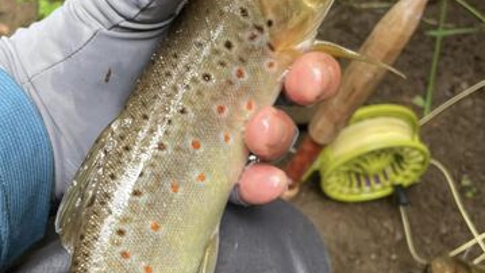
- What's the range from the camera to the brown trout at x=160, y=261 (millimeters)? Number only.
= 381
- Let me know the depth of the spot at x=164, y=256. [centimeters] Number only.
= 38.2
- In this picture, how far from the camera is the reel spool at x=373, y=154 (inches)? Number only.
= 20.7
